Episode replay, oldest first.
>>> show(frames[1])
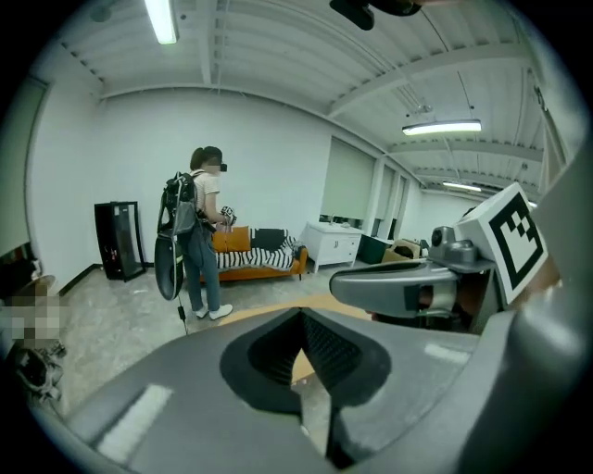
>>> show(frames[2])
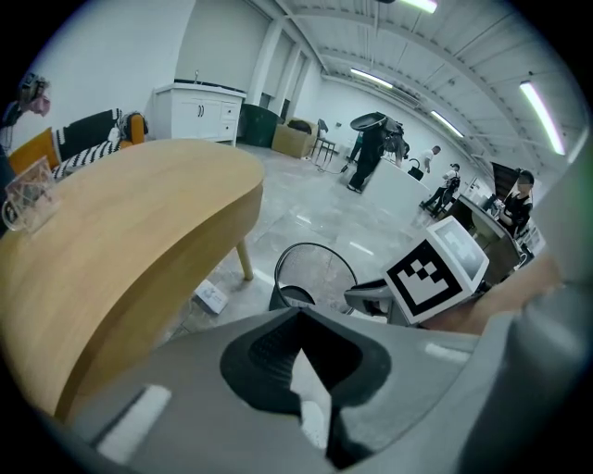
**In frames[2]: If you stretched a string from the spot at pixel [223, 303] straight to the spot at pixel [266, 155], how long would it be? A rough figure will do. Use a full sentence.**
The direct distance between the spot at pixel [223, 303] and the spot at pixel [266, 155] works out to 2.1 meters.

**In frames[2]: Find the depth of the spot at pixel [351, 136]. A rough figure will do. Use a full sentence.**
The spot at pixel [351, 136] is at a depth of 4.1 meters.

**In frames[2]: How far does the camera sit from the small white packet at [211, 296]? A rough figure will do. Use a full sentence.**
The small white packet at [211, 296] is at a depth of 0.4 meters.

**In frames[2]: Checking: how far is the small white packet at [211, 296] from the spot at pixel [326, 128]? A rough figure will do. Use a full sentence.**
Measured in 3D, the distance from the small white packet at [211, 296] to the spot at pixel [326, 128] is 3.6 meters.

